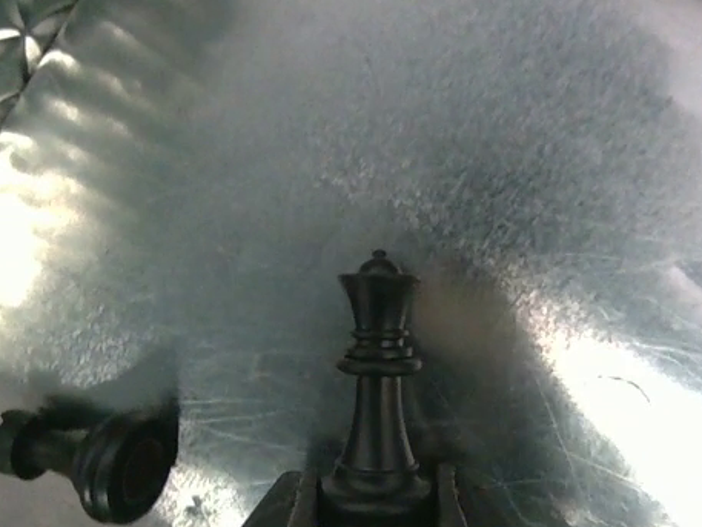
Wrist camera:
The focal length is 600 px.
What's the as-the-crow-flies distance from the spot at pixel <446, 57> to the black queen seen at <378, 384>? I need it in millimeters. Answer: approx. 52 millimetres
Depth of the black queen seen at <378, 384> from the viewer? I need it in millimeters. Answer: approx. 92 millimetres
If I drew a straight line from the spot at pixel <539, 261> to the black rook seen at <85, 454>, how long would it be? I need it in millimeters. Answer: approx. 76 millimetres
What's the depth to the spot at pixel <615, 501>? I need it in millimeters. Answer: approx. 94 millimetres
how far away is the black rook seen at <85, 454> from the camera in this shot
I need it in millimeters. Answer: approx. 91 millimetres
